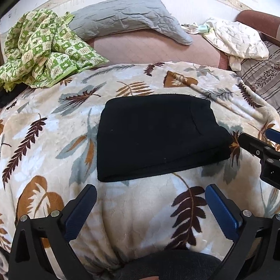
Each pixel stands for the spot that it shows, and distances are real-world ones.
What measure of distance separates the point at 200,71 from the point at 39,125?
0.565 metres

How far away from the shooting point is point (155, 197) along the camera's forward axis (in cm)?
16.2

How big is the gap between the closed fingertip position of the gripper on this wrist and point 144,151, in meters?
0.051

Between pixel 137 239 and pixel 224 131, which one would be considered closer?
pixel 137 239

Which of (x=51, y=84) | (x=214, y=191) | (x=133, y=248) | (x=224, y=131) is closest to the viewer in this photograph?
(x=214, y=191)

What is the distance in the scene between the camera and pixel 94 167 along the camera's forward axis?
7.30 inches

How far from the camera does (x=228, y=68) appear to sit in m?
0.517

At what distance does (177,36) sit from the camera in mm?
423

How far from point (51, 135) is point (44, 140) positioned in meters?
0.019

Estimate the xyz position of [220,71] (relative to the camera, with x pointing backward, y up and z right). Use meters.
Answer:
(-0.460, 0.314, 0.350)

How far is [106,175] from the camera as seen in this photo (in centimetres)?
16.3

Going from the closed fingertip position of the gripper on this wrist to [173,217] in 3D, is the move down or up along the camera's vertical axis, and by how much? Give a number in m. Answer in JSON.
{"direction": "down", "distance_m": 0.057}

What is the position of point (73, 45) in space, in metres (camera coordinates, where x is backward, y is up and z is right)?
(-0.381, 0.380, -0.273)

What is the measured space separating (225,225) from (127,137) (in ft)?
0.506

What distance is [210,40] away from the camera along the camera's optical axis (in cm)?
44.2

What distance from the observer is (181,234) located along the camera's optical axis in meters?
0.131

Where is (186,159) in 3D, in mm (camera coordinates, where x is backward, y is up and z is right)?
(-168, -26, 61)

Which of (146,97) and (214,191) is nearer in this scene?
(214,191)

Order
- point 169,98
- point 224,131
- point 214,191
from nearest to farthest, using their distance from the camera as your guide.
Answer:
point 214,191
point 224,131
point 169,98

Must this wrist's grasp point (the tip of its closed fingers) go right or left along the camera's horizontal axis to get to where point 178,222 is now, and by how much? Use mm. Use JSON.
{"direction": "right", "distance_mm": 38}

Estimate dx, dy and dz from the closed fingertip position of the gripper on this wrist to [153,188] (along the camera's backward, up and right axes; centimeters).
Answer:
(-4.2, -2.2, 0.7)

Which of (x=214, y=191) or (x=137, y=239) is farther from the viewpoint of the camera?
(x=137, y=239)

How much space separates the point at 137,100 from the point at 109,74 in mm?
257

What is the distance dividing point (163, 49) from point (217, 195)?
0.600 meters

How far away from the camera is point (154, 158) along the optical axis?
164 millimetres

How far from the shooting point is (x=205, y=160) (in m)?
0.179

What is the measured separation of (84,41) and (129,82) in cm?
36.7
